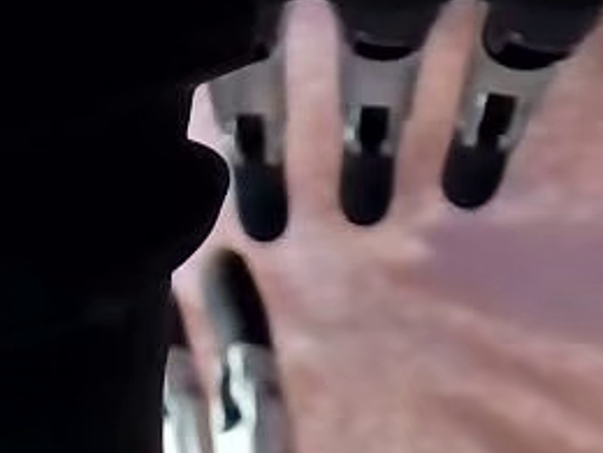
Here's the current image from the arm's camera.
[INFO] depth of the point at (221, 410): 7.9in.
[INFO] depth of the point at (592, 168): 9.1in.
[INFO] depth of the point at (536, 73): 5.0in.
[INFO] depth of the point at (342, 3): 3.1in.
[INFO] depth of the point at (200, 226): 2.6in.
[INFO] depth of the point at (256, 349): 7.9in.
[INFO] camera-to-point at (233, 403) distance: 7.8in.
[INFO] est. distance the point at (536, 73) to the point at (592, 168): 4.6in.
